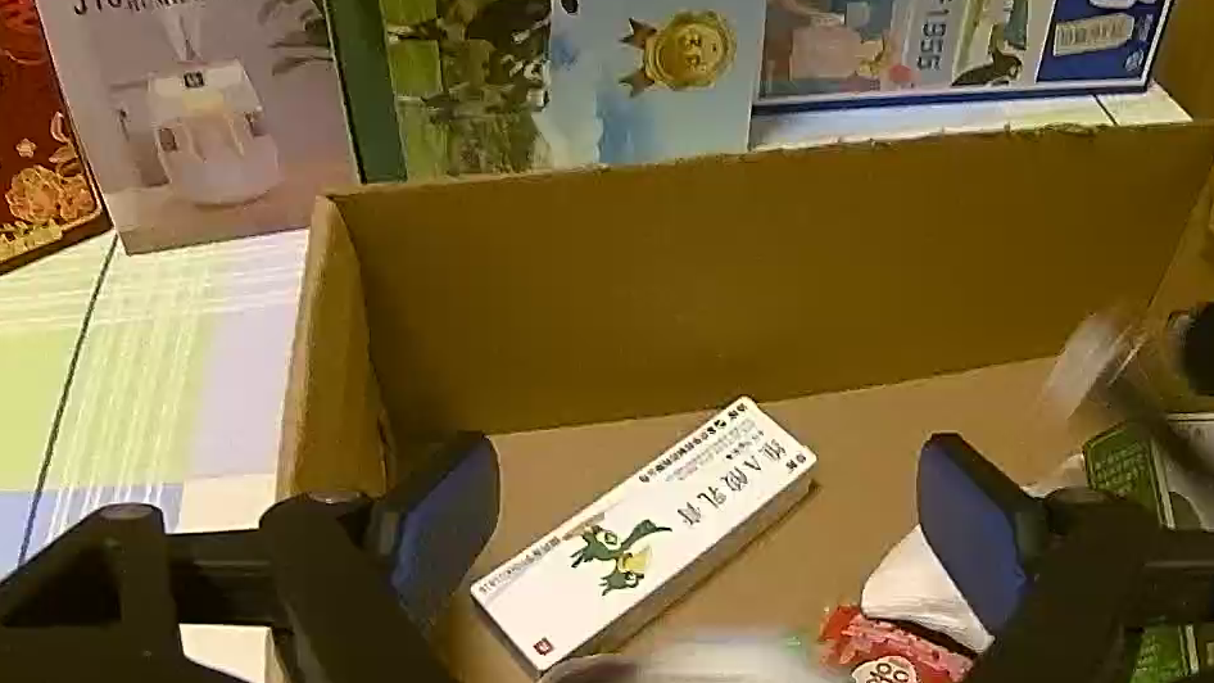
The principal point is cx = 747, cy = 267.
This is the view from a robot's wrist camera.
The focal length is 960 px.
Query: Estimate where the crinkly red wrapper is relative to the camera in 3D, returning x, y, z in m with axes x right, y down, z forward.
Result: (0.058, 0.144, 0.288)
